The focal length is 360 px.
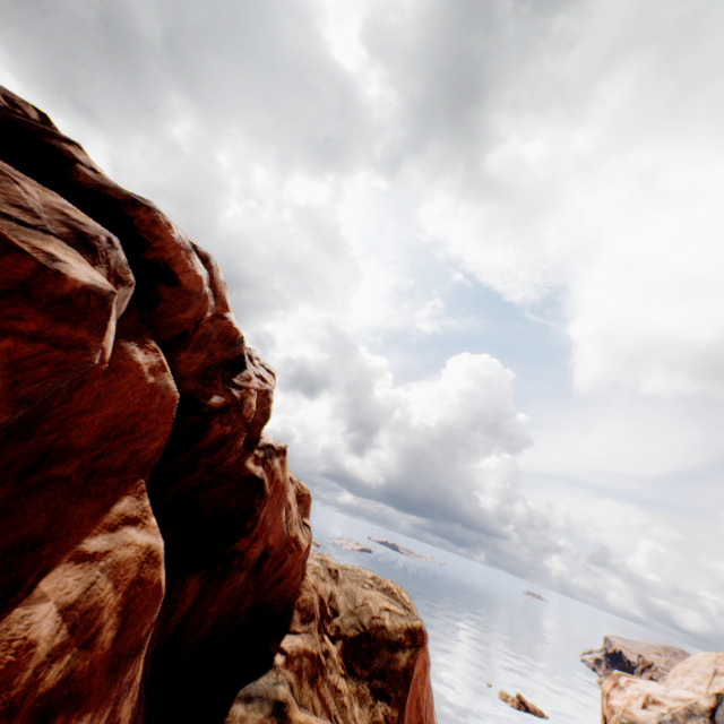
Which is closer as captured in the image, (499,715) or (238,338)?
(238,338)

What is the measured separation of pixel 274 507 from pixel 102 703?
7558 mm

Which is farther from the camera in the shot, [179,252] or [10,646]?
[179,252]

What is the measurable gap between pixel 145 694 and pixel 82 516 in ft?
16.8

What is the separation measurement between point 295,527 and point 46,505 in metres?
11.8

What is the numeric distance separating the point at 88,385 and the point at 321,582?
53.4ft

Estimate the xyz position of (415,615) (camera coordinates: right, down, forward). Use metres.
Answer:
(3.05, 14.39, 20.52)

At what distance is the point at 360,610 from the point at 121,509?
15.5m

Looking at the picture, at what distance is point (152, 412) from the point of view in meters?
6.52

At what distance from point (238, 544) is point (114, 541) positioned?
20.1 feet

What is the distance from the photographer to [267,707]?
9.46 metres

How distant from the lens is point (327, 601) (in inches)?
663

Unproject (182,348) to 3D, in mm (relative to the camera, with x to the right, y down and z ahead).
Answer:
(-4388, -318, 8859)

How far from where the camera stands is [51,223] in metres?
4.07

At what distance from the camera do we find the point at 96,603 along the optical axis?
193 inches

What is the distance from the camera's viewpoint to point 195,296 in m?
8.11

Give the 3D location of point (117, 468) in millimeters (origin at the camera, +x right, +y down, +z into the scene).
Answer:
(-4271, 1864, 6312)

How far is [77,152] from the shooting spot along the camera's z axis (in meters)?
6.43

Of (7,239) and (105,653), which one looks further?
(105,653)

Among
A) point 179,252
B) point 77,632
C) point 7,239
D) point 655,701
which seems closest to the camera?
point 7,239

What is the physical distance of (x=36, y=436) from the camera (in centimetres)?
486

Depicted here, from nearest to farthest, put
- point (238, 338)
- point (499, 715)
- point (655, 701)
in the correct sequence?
point (238, 338) → point (655, 701) → point (499, 715)

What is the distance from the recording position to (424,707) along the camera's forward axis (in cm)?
1652
